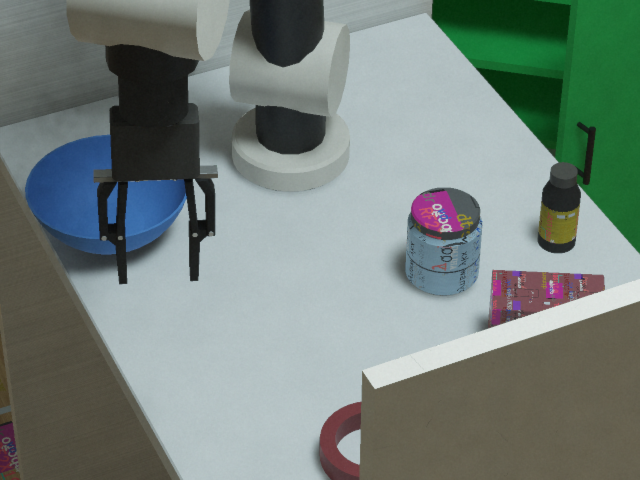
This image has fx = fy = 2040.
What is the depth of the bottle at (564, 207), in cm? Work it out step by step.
Actual span ~ 4.2 cm
Opposite edges: (541, 206), (579, 209)
Apparent span = sqrt((579 - 541)**2 + (209 - 206)**2) = 38 px
Distance from the camera = focal length * actual span / apparent span = 2040 * 4.2 / 38 = 225.5 cm
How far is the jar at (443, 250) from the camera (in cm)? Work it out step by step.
Actual span ~ 11.7 cm
Opposite edges: (441, 294), (446, 187)
Apparent span = sqrt((446 - 441)**2 + (294 - 187)**2) = 107 px
Distance from the camera = focal length * actual span / apparent span = 2040 * 11.7 / 107 = 223.1 cm
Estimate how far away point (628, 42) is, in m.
3.10
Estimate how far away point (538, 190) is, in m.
2.38
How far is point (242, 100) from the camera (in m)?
2.34
